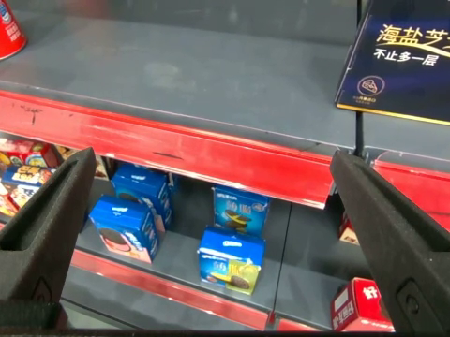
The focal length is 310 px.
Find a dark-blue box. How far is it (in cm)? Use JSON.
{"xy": [231, 251], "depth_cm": 49.7}
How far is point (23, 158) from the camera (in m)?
0.616
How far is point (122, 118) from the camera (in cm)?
27.1
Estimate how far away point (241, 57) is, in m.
0.315
